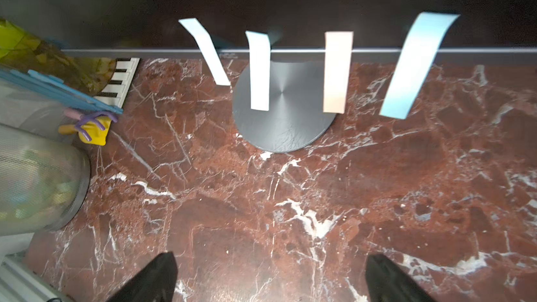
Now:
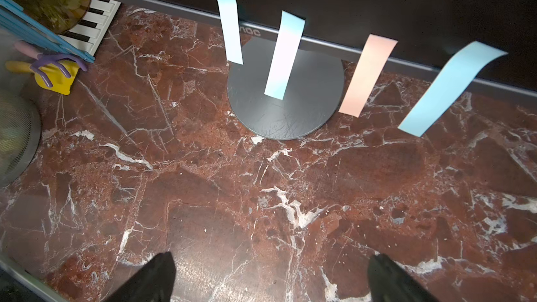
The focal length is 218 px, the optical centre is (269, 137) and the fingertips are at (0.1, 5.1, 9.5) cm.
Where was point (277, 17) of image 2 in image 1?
[245, 38]
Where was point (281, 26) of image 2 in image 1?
[249, 44]
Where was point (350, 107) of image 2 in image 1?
[332, 105]
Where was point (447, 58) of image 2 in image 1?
[405, 35]
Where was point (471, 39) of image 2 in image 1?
[420, 12]
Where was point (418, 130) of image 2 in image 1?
[401, 113]
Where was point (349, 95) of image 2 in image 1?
[327, 94]
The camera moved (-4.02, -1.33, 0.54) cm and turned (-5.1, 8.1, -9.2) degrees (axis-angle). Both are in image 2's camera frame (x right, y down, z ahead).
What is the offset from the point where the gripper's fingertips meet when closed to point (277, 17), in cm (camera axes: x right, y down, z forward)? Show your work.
Match in image 1: (245, 38)
Lens distortion: small
Corrected for the turn = (245, 38) rotated by (5.1, -8.1, 9.2) degrees = (230, 6)
Disparity in x = 230 - 277 = -47 px
Pixels from centre = 230 - 269 = -39 px
Depth = (focal length * move right - pixels from centre * move ahead) / disparity = (218 * (-4.02) - (-39) * 0.54) / (-47) = (-876.36 - (-21.06)) / (-47) = -855.3 / (-47) = 18.2 cm
Right of the camera: about 0.7 cm
Down from the camera: about -9.3 cm
Offset = (right, down, depth) - fingertips = (0.7, -9.3, 18.2) - (0.1, 5.1, 9.5) = (0.6, -14.4, 8.7) cm
Between the fingers? no
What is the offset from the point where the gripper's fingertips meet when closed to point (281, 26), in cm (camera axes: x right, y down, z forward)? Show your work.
Match in image 1: (249, 44)
Lens distortion: small
Corrected for the turn = (249, 44) rotated by (5.1, -8.1, 9.2) degrees = (234, 13)
Disparity in x = 234 - 281 = -47 px
Pixels from centre = 234 - 269 = -35 px
Depth = (focal length * move right - pixels from centre * move ahead) / disparity = (218 * (-4.02) - (-35) * 0.54) / (-47) = (-876.36 - (-18.9)) / (-47) = -857.46 / (-47) = 18.2 cm
Right of the camera: about 1.0 cm
Down from the camera: about -8.7 cm
Offset = (right, down, depth) - fingertips = (1.0, -8.7, 18.2) - (0.1, 5.1, 9.5) = (0.9, -13.8, 8.7) cm
Between the fingers? no
